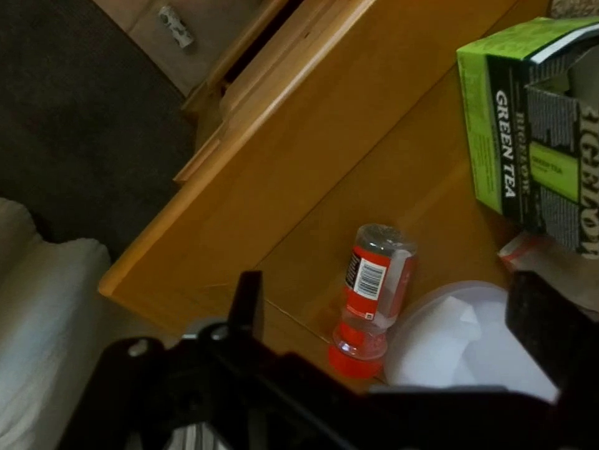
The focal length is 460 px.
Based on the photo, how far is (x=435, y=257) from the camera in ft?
1.427

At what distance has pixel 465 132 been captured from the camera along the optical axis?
1.259 ft

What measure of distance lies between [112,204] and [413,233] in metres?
0.989

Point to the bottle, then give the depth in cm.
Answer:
(371, 284), 37.3 cm

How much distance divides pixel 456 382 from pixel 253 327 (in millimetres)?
279

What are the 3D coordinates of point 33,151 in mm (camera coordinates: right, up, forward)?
(-653, 180, 1128)

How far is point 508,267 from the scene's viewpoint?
1.402 ft

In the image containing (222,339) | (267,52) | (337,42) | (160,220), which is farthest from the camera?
(267,52)

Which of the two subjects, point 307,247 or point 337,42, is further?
point 307,247

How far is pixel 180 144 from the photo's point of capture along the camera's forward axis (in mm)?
1174

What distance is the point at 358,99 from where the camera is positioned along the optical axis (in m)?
0.355

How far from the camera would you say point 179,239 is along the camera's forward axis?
1.228 ft

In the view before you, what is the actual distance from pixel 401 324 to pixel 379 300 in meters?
0.079

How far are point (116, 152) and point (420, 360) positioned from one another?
99.9 centimetres

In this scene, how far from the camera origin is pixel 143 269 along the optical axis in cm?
38.1

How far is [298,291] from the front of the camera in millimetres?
423

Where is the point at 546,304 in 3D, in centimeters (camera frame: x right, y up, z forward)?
(7.3, -2.3, 13.6)

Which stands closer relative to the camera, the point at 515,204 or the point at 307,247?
the point at 515,204
